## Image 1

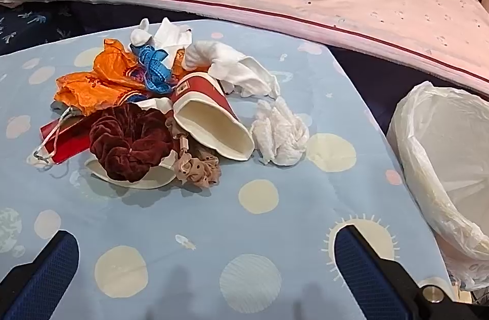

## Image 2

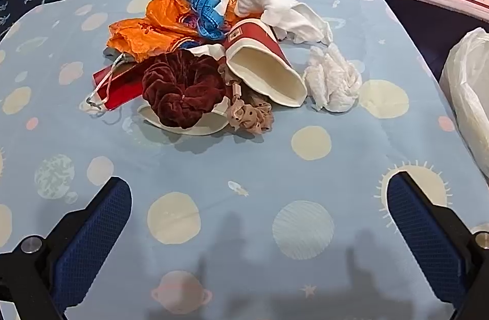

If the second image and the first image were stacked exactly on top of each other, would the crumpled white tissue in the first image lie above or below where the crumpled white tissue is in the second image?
below
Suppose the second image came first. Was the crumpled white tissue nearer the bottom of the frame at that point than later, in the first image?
no
